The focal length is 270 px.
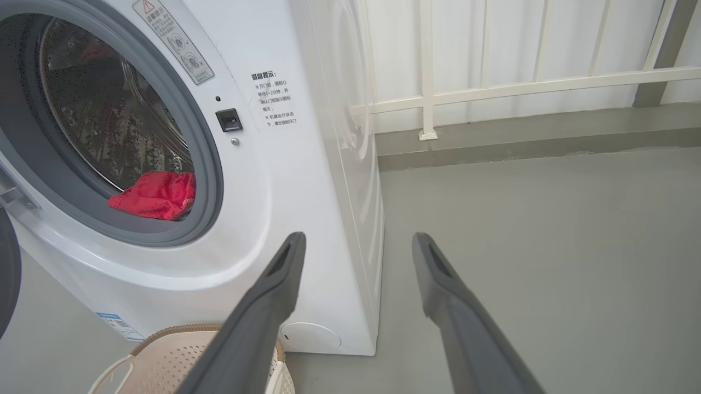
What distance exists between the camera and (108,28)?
233 mm

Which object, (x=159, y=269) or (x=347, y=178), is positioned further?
(x=159, y=269)

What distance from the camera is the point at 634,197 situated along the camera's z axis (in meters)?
0.73

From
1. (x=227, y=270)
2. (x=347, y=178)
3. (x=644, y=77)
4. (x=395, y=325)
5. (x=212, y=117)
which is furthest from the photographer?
(x=644, y=77)

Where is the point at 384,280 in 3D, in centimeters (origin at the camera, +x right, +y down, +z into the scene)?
(8.6, 15.2, 66.4)

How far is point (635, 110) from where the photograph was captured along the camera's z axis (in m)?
1.01

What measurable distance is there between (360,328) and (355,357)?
0.402 ft

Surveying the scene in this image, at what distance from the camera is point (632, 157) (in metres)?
0.89

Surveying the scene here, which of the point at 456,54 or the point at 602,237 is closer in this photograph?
the point at 602,237

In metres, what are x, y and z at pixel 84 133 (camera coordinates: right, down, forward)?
(-0.480, -0.156, 0.469)

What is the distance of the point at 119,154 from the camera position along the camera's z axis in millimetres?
579

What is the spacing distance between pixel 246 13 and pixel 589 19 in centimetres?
124.5

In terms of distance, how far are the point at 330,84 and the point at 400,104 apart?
93.5 cm

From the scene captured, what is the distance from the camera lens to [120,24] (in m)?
0.23

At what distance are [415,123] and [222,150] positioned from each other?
108.6cm

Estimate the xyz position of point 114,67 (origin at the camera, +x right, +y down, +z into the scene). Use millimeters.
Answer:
(-509, -332, 560)

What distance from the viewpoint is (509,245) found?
68.7 centimetres

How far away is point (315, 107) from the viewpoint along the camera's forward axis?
242 millimetres

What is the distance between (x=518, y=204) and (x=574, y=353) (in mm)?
467

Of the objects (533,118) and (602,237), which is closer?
(602,237)

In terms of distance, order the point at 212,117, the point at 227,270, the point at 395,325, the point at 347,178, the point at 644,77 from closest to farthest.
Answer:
1. the point at 212,117
2. the point at 347,178
3. the point at 227,270
4. the point at 395,325
5. the point at 644,77

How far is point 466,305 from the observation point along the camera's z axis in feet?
0.24

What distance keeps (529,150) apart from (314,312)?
1008 mm
